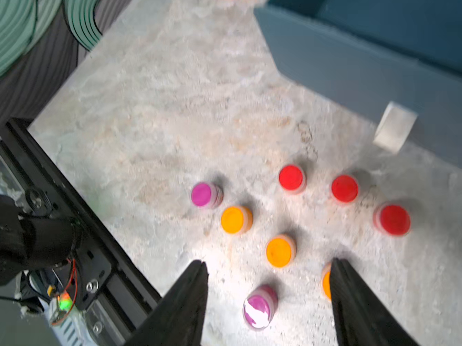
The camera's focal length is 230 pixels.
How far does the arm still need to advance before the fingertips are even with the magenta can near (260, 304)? Looks like 0.087 m.
